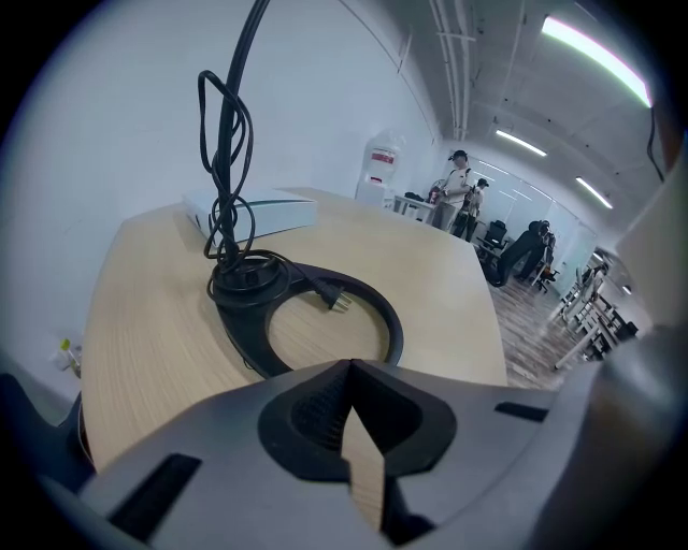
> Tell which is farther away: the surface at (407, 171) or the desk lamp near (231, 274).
The surface at (407, 171) is the more distant one.
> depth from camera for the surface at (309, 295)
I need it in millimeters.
That's 188 millimeters.
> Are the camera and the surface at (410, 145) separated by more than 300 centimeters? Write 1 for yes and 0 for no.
0
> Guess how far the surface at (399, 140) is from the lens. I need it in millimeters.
The depth is 1135 millimeters.
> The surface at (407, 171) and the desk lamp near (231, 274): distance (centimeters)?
Just about 294.9 centimeters.
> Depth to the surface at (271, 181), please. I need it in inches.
It's about 30.2 inches away.
